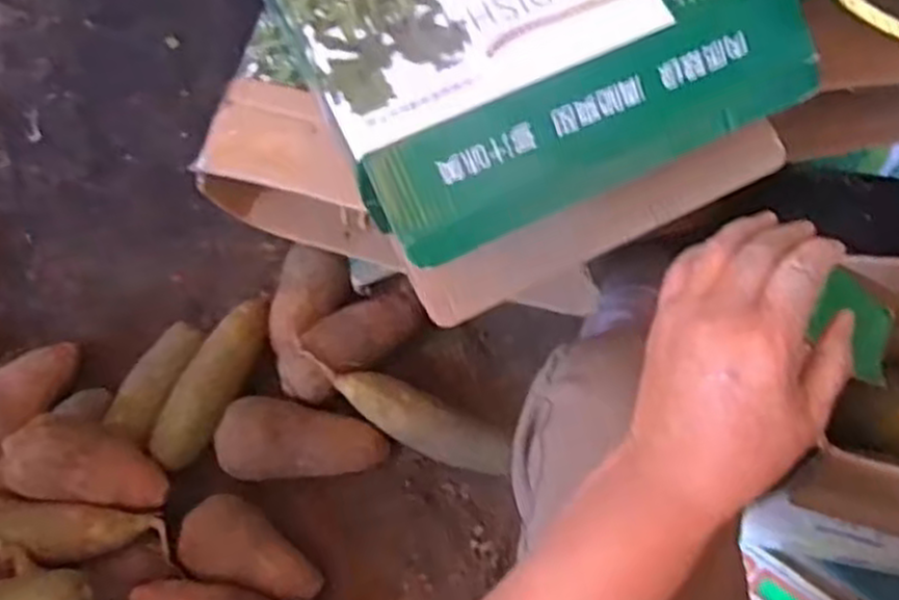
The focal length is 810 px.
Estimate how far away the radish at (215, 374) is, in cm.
83.1
